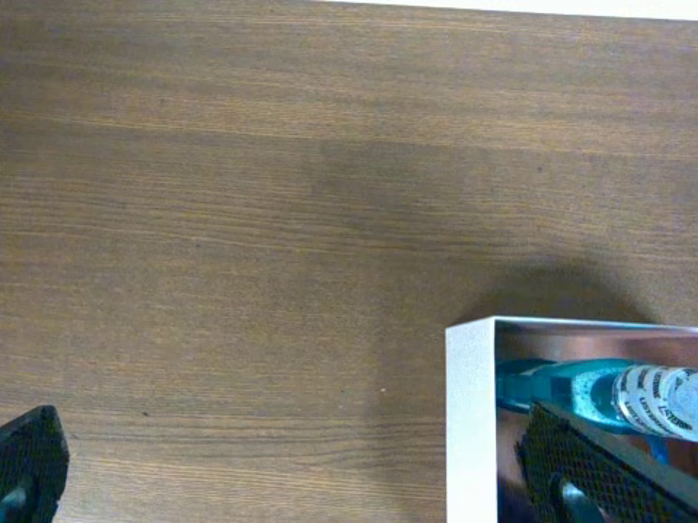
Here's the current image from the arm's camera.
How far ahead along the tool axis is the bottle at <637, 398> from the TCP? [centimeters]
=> 10.2 cm.
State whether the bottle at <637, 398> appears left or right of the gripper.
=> Right.
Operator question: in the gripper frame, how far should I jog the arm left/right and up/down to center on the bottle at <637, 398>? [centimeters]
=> 16.3 cm to the right and 8.5 cm down.
